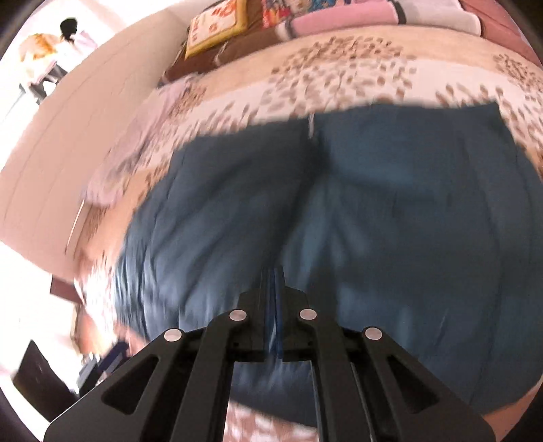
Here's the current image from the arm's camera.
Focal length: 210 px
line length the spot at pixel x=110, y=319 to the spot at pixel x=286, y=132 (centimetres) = 53.8
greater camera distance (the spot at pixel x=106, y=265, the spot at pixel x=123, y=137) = spot at pixel x=123, y=137
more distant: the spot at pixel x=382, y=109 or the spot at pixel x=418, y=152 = spot at pixel x=382, y=109
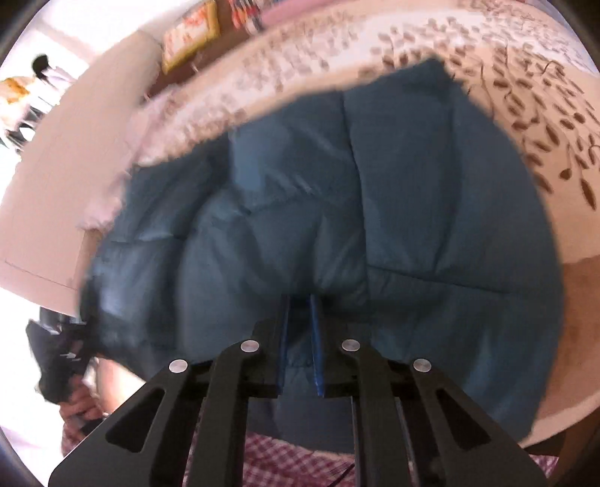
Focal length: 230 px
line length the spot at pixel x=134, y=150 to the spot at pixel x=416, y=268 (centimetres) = 97.9
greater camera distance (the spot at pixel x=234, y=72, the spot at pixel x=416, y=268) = spot at pixel x=234, y=72
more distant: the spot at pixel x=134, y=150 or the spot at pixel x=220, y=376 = spot at pixel x=134, y=150
